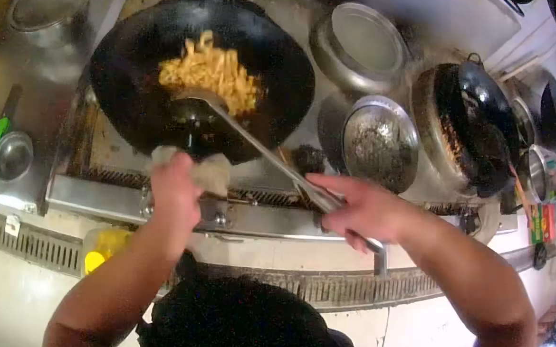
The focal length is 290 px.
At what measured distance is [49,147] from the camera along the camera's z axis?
22.82 inches

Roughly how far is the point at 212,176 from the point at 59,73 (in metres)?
0.614

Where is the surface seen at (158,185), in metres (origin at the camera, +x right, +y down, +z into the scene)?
(-0.167, 0.019, 0.386)

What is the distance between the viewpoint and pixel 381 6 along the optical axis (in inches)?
35.02

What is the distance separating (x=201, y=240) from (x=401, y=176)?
38.20 inches

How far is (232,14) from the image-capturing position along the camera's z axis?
2.243 ft

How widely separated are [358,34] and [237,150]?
0.583 meters

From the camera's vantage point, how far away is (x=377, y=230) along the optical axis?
342mm

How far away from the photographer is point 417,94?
0.963 m

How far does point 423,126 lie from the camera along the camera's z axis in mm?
940

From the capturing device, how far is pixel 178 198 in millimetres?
371

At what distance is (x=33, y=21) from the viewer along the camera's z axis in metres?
0.547

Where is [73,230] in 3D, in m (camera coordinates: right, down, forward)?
(-0.962, 0.307, 1.137)

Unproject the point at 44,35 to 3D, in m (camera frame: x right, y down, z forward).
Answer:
(-0.670, -0.397, 0.577)

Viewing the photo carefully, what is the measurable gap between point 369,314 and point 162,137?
1.467 meters

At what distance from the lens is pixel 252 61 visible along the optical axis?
69.2cm
